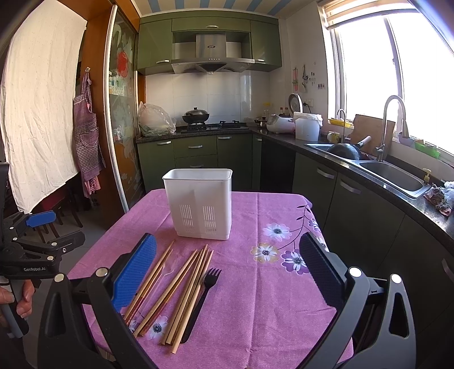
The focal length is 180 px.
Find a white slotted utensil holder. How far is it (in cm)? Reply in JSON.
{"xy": [200, 203], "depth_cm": 36.1}
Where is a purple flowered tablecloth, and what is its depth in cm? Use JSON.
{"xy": [264, 298], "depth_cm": 25.2}
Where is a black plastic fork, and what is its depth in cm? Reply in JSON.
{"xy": [206, 289], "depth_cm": 27.2}
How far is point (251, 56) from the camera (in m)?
1.629
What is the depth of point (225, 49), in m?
1.609
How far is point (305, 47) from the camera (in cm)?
128.6
